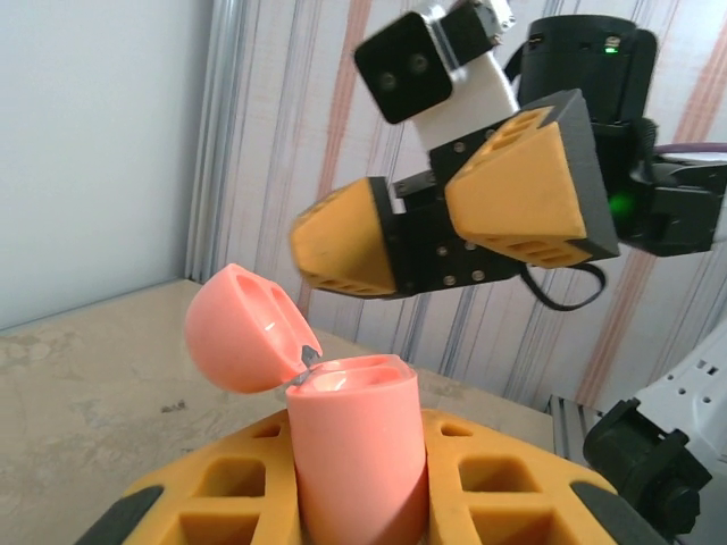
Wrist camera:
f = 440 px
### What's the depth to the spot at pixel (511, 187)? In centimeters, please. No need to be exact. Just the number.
13

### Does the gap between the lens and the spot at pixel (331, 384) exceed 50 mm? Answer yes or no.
Yes.

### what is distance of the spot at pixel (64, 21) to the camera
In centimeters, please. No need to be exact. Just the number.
61

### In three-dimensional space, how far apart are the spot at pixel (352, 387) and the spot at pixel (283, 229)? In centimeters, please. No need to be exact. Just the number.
81

